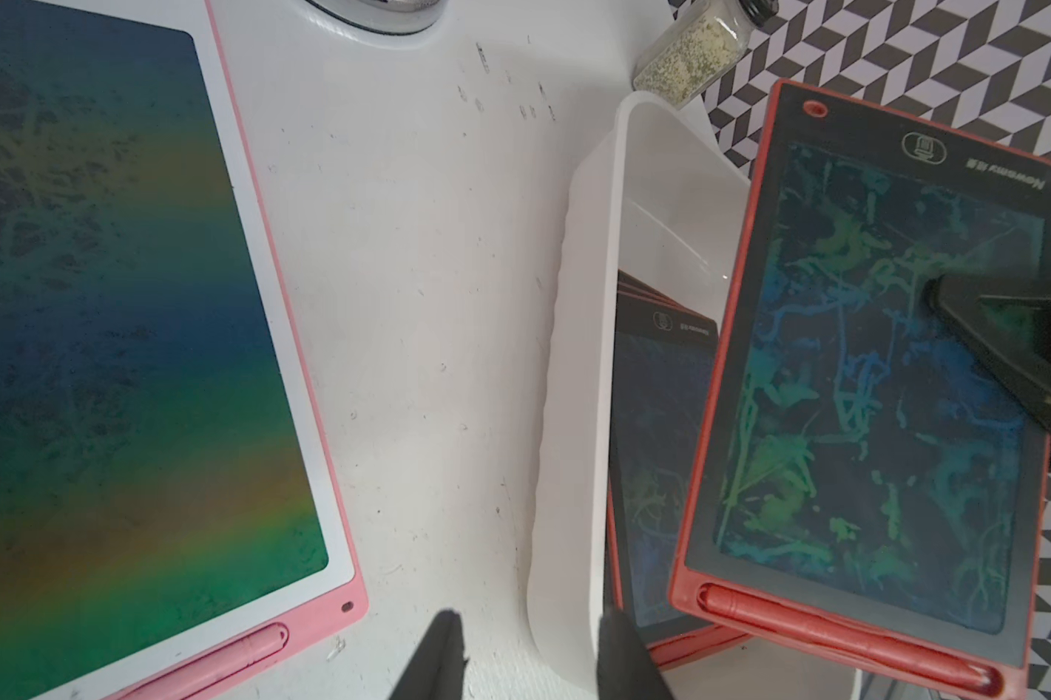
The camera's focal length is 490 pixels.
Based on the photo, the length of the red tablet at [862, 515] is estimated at 211 millimeters.
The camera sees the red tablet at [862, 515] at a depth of 184 millimeters.
